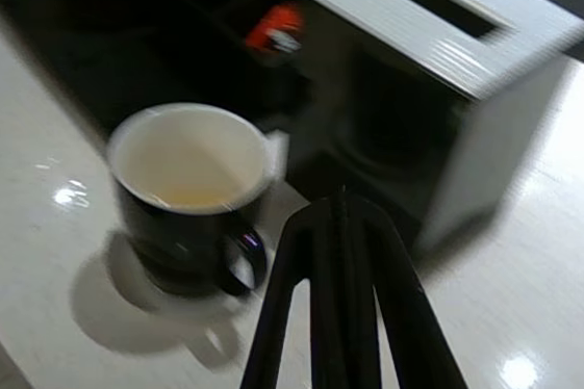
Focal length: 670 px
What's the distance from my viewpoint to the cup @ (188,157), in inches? 16.2 in.
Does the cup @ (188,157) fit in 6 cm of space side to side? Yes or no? No
